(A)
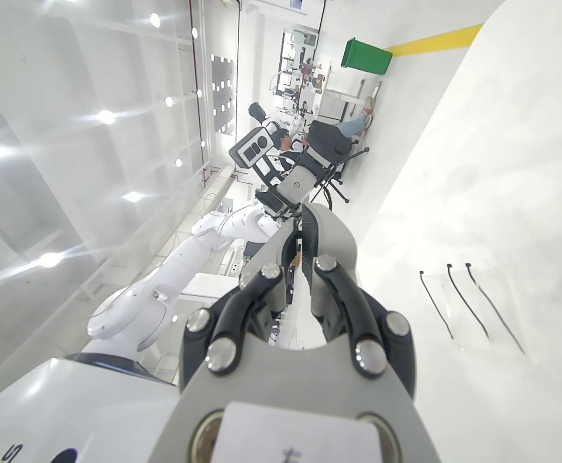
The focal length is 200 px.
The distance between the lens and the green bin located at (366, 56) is 2.0 meters.
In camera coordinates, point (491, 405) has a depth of 0.2 meters.
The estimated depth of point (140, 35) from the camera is 4.0 meters.
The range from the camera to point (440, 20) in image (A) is 1.4 meters.
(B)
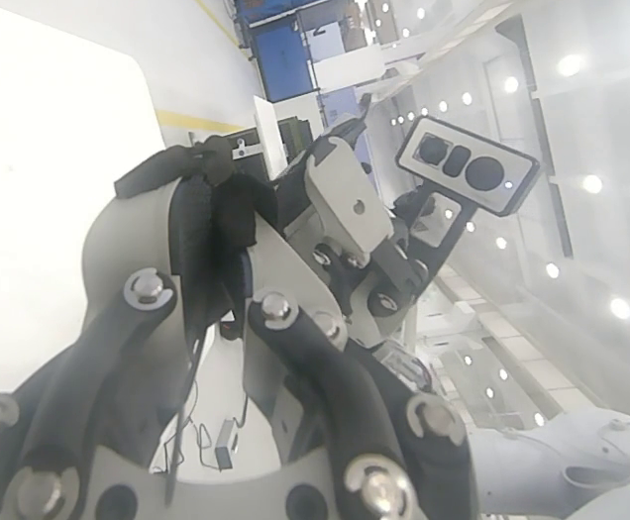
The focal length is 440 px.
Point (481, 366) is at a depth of 6.6 meters.
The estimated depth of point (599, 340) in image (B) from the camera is 6.3 meters.
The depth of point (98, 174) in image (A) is 3.7 meters.
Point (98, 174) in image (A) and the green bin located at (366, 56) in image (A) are 4.9 meters apart.
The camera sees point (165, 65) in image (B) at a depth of 2.7 meters.
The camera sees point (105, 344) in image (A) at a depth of 0.4 meters.
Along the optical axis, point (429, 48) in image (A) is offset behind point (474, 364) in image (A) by 1.3 meters.
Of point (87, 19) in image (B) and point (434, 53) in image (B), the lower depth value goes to point (87, 19) in image (B).
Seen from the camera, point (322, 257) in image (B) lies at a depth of 0.2 meters.
